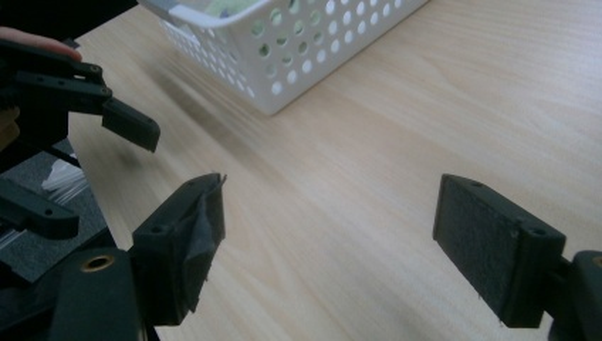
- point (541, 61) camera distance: 21.1 centimetres
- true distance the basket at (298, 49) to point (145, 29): 29.2 centimetres
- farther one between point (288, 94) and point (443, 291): point (288, 94)
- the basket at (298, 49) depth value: 22.1 centimetres
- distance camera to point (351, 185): 18.8 centimetres
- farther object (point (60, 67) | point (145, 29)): point (145, 29)
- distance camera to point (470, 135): 18.9 centimetres
